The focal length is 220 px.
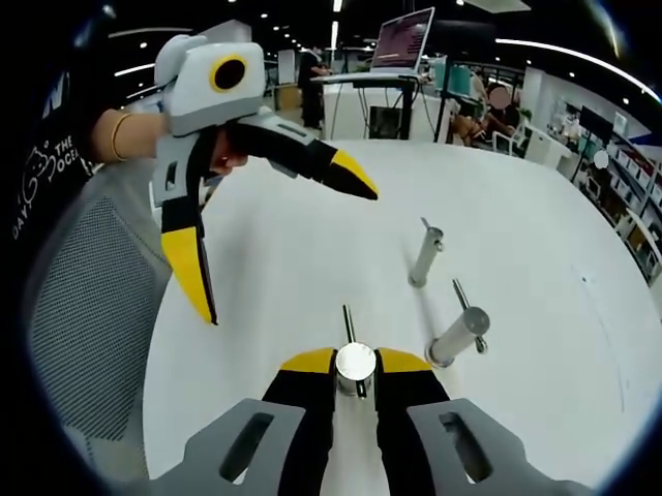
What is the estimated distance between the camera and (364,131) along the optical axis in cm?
181.4

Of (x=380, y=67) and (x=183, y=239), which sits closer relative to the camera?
(x=183, y=239)

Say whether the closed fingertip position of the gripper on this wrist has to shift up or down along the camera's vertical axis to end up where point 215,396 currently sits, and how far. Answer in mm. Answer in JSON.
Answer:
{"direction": "down", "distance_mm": 52}

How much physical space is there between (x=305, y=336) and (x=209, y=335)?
90mm

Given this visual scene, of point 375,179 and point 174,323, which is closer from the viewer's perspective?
point 174,323

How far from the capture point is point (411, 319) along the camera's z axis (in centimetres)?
17.6

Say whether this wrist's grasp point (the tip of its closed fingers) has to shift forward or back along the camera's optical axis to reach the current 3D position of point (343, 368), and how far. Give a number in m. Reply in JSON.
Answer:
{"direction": "back", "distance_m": 0.032}

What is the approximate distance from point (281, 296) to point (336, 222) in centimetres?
11.4

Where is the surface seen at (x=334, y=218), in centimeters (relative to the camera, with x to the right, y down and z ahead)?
(-1.3, -4.2, 26.9)

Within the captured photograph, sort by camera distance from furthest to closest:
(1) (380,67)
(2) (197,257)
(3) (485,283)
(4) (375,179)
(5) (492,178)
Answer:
(1) (380,67) → (5) (492,178) → (4) (375,179) → (3) (485,283) → (2) (197,257)

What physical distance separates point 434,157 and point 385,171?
156 millimetres

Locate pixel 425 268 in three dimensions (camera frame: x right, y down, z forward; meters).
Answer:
(0.069, 0.014, 0.181)

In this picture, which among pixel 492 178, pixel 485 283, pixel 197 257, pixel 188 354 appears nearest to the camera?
pixel 197 257

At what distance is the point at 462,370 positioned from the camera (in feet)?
0.460

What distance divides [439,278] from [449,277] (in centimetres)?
1.2

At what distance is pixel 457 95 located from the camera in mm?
1177

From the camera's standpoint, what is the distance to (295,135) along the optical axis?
155mm

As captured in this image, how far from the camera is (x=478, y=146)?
5.617 feet

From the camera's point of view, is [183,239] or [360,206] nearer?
[183,239]

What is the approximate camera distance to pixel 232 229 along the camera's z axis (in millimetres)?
256

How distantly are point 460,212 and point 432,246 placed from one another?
0.168 metres

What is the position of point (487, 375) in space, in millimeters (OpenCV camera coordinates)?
(119, 103, 133)

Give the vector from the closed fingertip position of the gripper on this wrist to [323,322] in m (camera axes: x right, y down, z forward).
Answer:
(-0.022, -0.003, 0.049)

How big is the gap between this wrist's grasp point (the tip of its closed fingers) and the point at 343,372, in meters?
0.035

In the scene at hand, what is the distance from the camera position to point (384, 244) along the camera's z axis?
0.238 metres

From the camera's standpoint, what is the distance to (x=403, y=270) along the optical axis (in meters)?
0.213

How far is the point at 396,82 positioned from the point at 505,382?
2.137 ft
